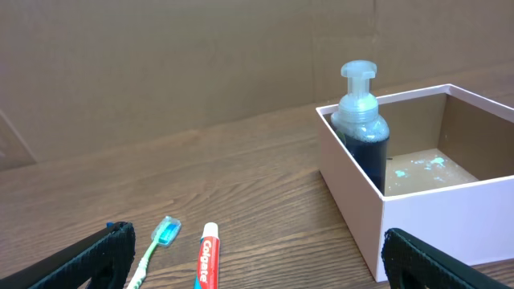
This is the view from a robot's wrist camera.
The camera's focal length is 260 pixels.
Operator: Slicing the image top to bottom at a point between the blue bottle at (x=359, y=124) and the red-and-green toothpaste tube, would the blue bottle at (x=359, y=124) be in the right or left half?
Robot: right
Operator: Scanning this photo from bottom to top, which do you reach first, the red-and-green toothpaste tube or the blue bottle at (x=359, y=124)?
Robot: the red-and-green toothpaste tube
Operator: With x increasing toward the image's left edge, which of the blue bottle at (x=359, y=124) or the red-and-green toothpaste tube has the larger x?
Robot: the red-and-green toothpaste tube
